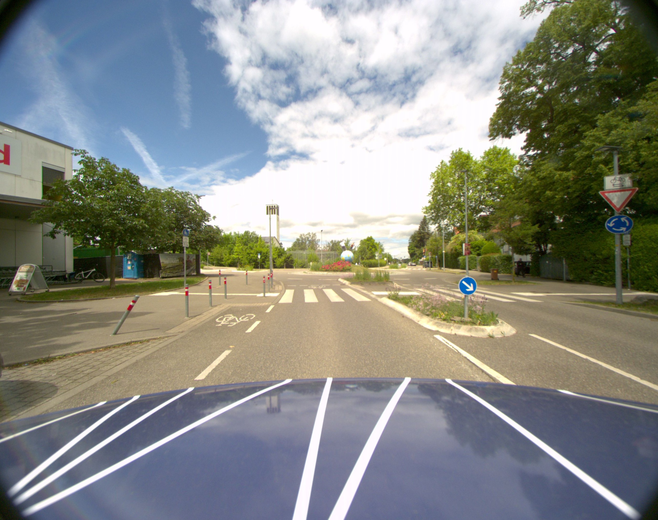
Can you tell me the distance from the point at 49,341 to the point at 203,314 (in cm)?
318

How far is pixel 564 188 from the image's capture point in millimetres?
13809

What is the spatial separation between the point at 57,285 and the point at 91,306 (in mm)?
10766

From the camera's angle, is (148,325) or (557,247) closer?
(148,325)

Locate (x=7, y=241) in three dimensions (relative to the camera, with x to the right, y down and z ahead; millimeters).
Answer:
(-20670, -1356, 14823)

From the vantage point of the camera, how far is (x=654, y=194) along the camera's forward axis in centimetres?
1101

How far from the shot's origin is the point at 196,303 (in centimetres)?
923

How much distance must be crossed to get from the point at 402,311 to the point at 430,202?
47868 mm

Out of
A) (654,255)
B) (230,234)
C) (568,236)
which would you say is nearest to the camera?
(654,255)

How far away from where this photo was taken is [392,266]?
46.7 metres

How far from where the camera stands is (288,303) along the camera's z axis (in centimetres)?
918

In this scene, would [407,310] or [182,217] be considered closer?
[407,310]

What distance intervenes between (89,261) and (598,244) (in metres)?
36.9

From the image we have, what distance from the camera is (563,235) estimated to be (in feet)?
50.6

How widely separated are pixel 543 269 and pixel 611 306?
42.2 ft

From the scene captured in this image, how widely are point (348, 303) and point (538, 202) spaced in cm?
1884

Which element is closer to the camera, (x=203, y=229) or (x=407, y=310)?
(x=407, y=310)

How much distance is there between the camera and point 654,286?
34.7ft

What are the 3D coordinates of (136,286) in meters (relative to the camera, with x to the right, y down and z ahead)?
(-11.72, 1.46, 13.97)

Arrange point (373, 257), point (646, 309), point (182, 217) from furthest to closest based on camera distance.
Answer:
1. point (373, 257)
2. point (182, 217)
3. point (646, 309)

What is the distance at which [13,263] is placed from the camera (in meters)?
15.0

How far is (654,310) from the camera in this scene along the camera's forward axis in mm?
7550

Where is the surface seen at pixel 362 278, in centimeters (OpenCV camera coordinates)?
(222, 113, 1599)
